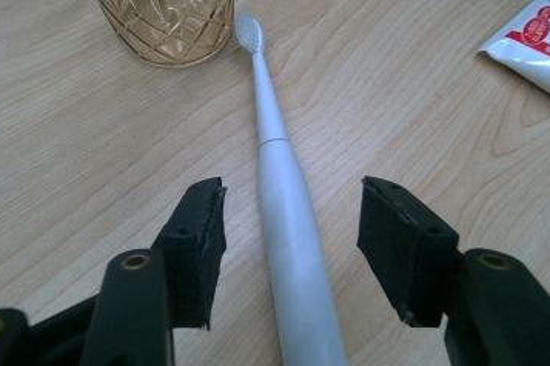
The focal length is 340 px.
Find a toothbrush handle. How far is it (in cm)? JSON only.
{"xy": [293, 246], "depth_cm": 14.4}
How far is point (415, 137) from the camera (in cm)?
18.4
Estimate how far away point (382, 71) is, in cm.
19.8
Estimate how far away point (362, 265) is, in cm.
16.1
